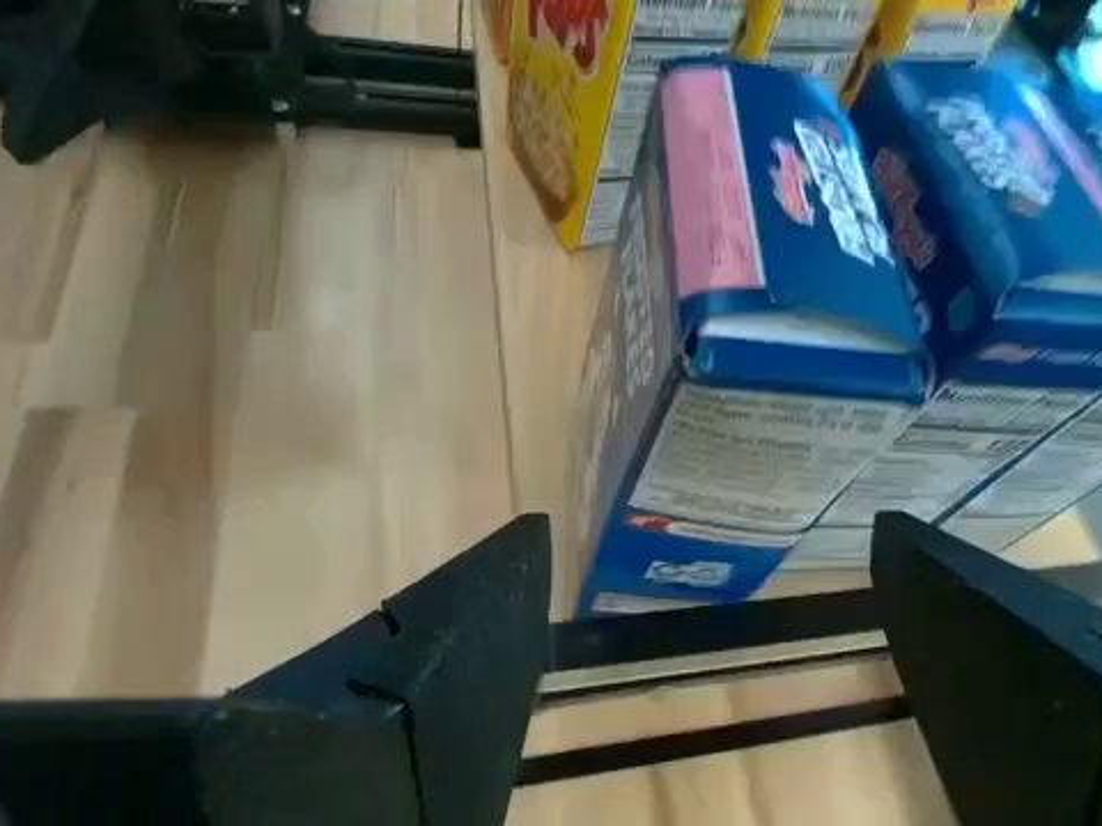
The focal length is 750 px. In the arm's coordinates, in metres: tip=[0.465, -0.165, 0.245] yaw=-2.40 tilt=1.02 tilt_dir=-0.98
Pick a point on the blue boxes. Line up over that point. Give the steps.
Blue boxes: pixel (797, 345)
Spot straight below the gripper: (623, 685)
Offset right in the image ≈ 0.007 m
Offset up in the image ≈ 0.024 m
Image right, in the arm's axes = (cos(yaw), sin(yaw)) = (cos(-2.40), sin(-2.40)) = (-0.737, -0.675)
Image up, in the arm's axes = (-sin(yaw), cos(yaw)) = (0.675, -0.737)
Move = offset right × image right + offset up × image up = 0.007 × (-0.737, -0.675) + 0.024 × (0.675, -0.737) = (0.011, -0.022) m
Target = tip + move = (0.465, -0.165) + (0.011, -0.022) = (0.476, -0.187) m
Distance to move = √(0.011² + (-0.022)²) = 0.025 m
Lined up before the move (within 0.02 m)? 0.025 ≥ 0.02, so no
